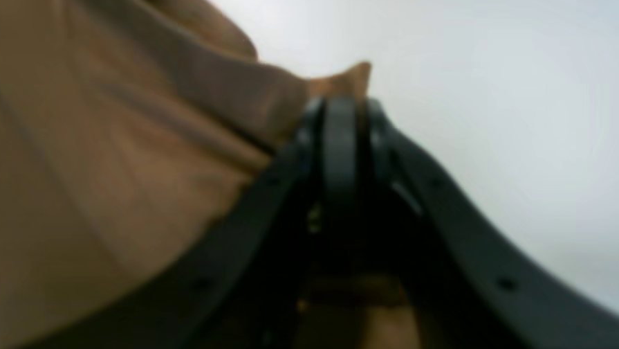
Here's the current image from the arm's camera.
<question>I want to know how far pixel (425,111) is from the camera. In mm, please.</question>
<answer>About 122 millimeters</answer>
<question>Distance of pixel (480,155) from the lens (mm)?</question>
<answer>About 117 millimeters</answer>
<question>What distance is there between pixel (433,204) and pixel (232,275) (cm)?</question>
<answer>About 4.0 centimeters</answer>
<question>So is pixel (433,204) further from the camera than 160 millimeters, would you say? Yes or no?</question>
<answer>No</answer>
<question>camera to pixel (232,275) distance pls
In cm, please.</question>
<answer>About 6.3 centimeters</answer>
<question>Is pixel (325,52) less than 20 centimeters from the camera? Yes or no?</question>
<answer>Yes</answer>
